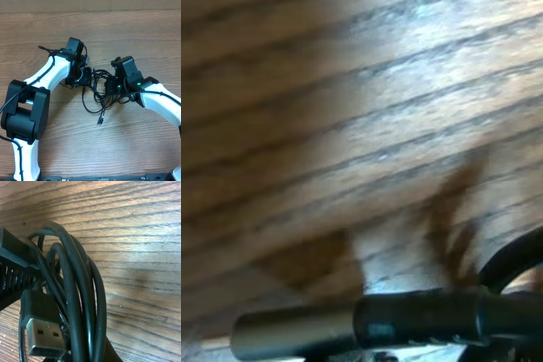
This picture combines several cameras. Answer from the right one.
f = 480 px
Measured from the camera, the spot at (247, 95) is 80 millimetres away.
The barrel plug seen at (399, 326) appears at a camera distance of 78 millimetres.
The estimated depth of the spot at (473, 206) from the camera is 96 millimetres.
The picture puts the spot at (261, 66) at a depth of 79 millimetres.
